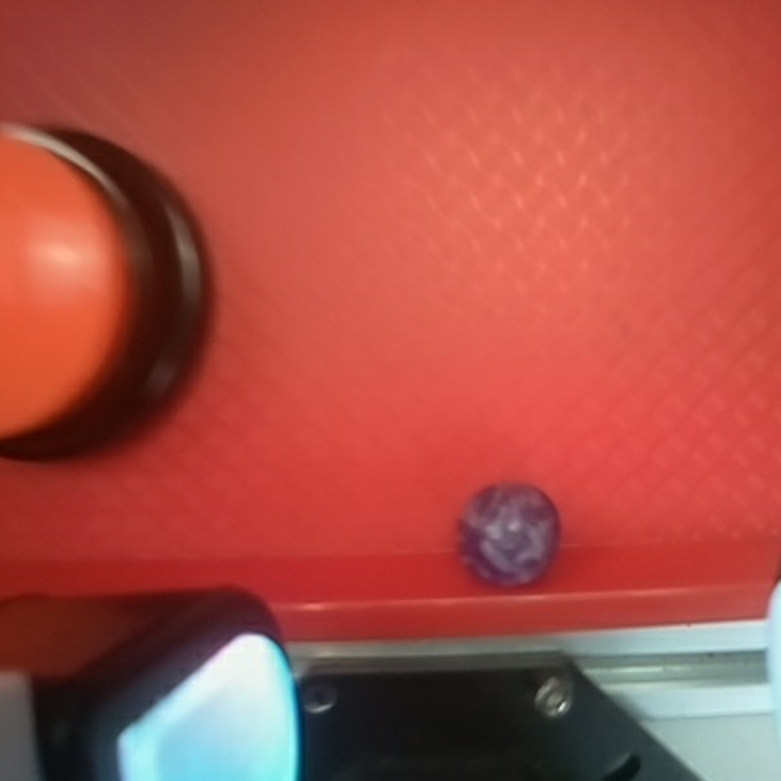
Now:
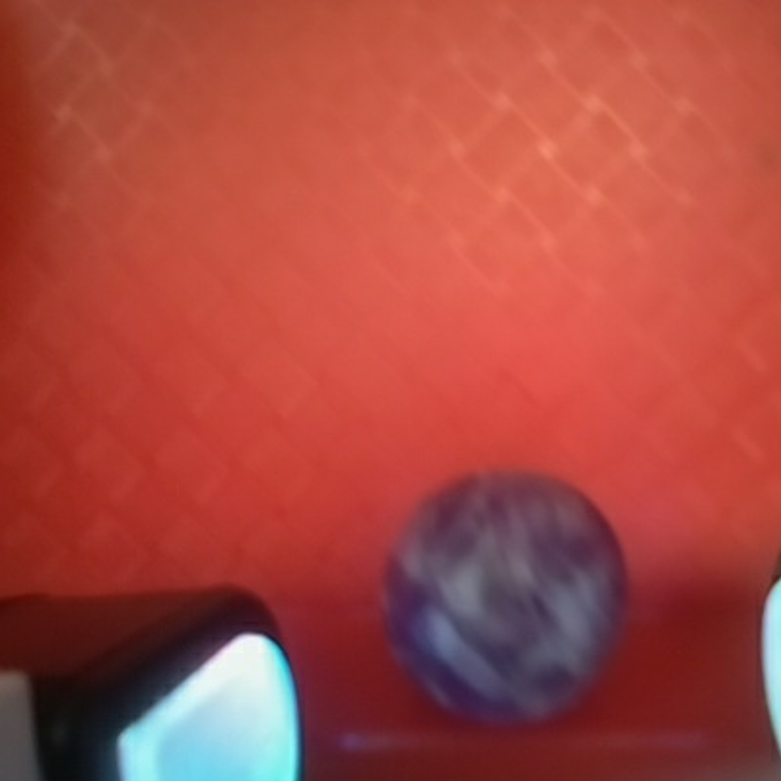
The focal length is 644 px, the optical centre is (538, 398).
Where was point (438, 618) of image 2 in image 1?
[485, 542]
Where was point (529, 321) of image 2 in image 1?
[515, 410]
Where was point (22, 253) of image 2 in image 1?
[260, 384]
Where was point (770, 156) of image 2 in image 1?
[627, 326]
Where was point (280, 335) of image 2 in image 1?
[397, 421]
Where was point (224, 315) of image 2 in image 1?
[369, 412]
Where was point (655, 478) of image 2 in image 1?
[577, 481]
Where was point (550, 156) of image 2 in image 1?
[522, 331]
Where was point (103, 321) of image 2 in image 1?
[308, 417]
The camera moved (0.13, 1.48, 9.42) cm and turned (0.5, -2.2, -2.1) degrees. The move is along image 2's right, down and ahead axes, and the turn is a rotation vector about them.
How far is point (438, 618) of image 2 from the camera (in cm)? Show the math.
Match in image 1: (485, 542)
Lens distortion: small
With the camera's turn undone = (485, 542) rotated by (-0.5, 2.2, 2.1) degrees = (504, 546)
Disparity in y = 546 - 618 = -72 px
Pixels from centre = 546 - 398 = 148 px
Depth = (focal length · move down - pixels from centre · move ahead) / disparity = (644 · 1.48 - 148 · 9.42) / (-72) = (953.12 - 1394.16) / (-72) = -441.04 / (-72) = 6.1 cm
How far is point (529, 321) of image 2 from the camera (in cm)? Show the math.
Match in image 1: (515, 410)
Lens distortion: small
With the camera's turn undone = (515, 410) rotated by (-0.5, 2.2, 2.1) degrees = (539, 415)
Disparity in y = 415 - 321 = 94 px
Pixels from centre = 415 - 398 = 17 px
Depth = (focal length · move down - pixels from centre · move ahead) / disparity = (644 · 1.48 - 17 · 9.42) / 94 = (953.12 - 160.14) / 94 = 792.98 / 94 = 8.4 cm
